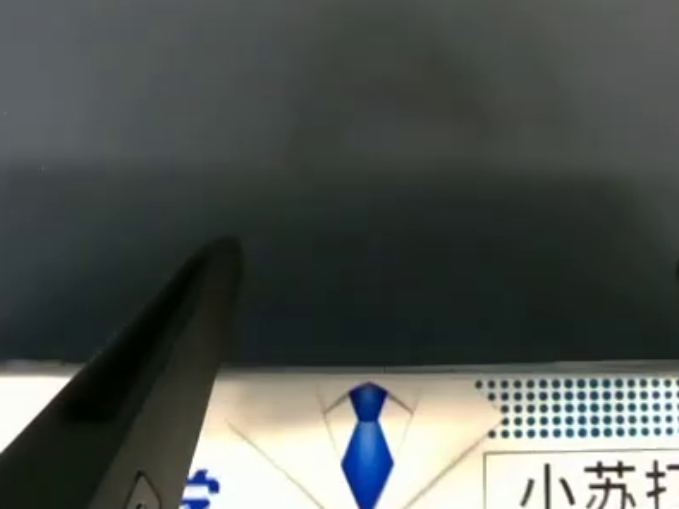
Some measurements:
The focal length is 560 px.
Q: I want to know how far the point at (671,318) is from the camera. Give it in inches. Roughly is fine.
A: 6in
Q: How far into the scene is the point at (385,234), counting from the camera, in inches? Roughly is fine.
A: 6in
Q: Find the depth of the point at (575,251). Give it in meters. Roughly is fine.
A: 0.16m
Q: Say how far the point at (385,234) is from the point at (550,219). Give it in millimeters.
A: 48mm
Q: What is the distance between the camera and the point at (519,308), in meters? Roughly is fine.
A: 0.16m
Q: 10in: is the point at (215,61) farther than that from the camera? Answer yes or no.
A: No
